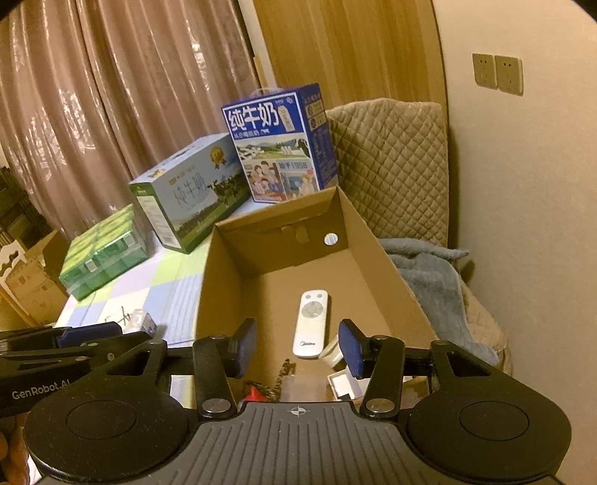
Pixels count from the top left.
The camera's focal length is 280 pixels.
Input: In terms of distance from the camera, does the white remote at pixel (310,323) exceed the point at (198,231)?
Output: nope
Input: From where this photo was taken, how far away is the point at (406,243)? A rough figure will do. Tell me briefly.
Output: About 80 cm from the camera.
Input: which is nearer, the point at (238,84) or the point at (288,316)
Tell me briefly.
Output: The point at (288,316) sits closer.
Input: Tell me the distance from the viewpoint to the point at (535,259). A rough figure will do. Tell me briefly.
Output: 52 cm.
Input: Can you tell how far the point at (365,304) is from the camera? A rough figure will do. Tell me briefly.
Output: The depth is 41 cm.
